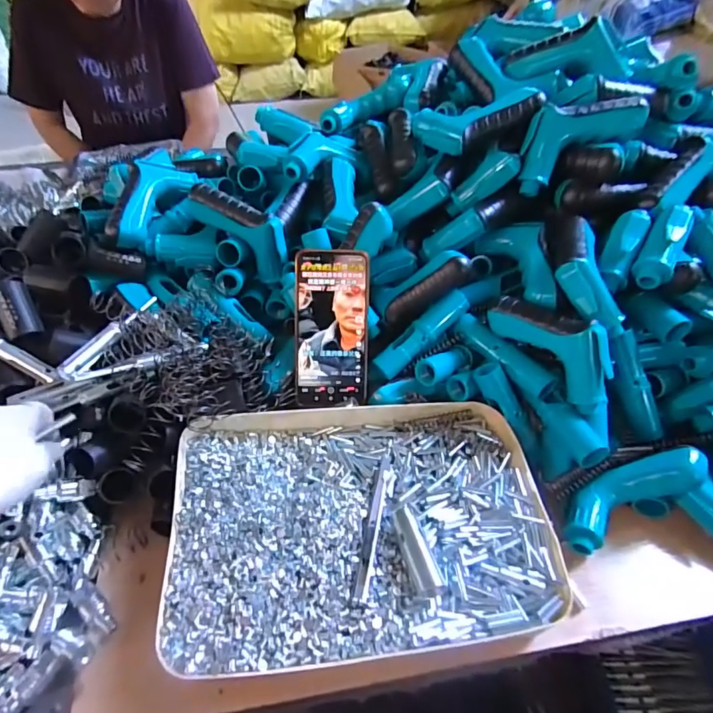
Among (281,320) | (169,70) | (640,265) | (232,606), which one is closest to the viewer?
(232,606)

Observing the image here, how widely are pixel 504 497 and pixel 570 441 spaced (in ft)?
0.282

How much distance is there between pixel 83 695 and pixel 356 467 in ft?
0.951

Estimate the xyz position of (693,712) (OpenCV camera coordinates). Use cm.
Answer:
(39.0, 41.5, 57.2)

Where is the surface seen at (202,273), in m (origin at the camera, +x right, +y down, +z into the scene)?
(-0.180, -0.095, 0.546)

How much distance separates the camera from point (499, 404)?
1.652 feet

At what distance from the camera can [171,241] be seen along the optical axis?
0.545 metres

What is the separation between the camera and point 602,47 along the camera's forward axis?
1.917 feet

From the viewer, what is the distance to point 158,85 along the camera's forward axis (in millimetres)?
1260

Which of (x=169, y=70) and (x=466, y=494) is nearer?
(x=466, y=494)

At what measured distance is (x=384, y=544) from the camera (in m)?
0.403

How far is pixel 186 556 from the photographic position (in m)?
0.382

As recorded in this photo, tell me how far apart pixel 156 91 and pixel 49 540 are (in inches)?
48.98

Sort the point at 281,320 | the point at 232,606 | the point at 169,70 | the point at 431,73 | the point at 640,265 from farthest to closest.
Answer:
the point at 169,70
the point at 431,73
the point at 281,320
the point at 640,265
the point at 232,606

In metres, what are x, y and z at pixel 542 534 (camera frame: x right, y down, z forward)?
(0.160, 0.155, 0.421)

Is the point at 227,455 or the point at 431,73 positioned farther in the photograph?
the point at 431,73

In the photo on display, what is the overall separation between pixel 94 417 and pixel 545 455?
1.531 ft

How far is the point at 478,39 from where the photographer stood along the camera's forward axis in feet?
2.089

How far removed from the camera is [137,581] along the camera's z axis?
0.423 meters

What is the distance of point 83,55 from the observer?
118.6 cm

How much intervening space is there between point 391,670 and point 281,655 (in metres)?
0.099

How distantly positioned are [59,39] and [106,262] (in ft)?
3.404

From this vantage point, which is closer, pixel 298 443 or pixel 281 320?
pixel 298 443
